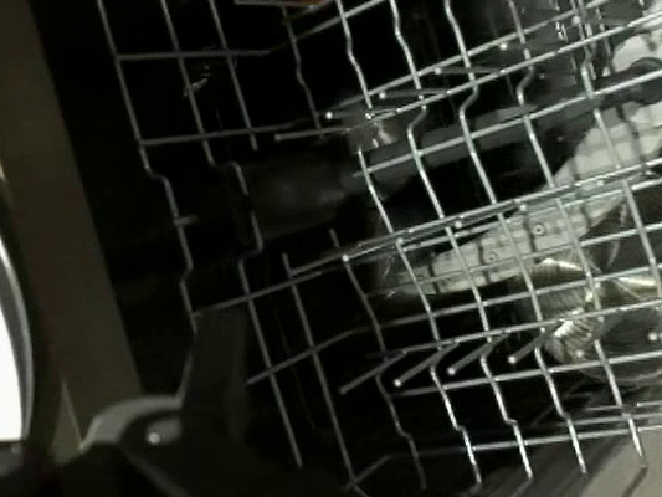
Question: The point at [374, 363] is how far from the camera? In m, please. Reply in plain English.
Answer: The point at [374, 363] is at a depth of 0.687 meters.

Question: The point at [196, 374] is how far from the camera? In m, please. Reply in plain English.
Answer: The point at [196, 374] is at a depth of 0.133 meters.

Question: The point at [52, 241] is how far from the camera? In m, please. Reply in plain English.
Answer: The point at [52, 241] is at a depth of 0.405 meters.

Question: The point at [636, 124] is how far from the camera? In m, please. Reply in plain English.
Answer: The point at [636, 124] is at a depth of 0.573 meters.

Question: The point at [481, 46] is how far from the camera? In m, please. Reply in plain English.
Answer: The point at [481, 46] is at a depth of 0.597 meters.

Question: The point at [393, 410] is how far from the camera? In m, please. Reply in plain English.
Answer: The point at [393, 410] is at a depth of 0.675 meters.

